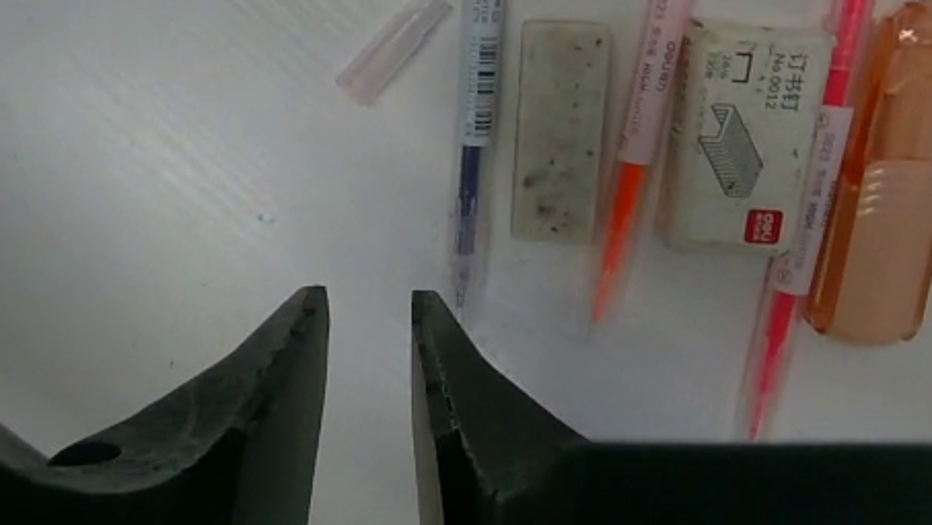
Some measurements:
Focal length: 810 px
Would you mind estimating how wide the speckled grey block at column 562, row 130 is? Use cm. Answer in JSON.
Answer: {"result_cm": 2.1}
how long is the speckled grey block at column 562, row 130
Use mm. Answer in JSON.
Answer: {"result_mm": 55}
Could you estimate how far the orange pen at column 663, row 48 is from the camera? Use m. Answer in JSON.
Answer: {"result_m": 0.192}
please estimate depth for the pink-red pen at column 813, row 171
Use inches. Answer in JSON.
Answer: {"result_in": 7.4}
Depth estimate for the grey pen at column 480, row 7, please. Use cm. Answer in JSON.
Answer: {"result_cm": 19.8}
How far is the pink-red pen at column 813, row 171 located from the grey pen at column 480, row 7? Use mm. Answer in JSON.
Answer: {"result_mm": 88}
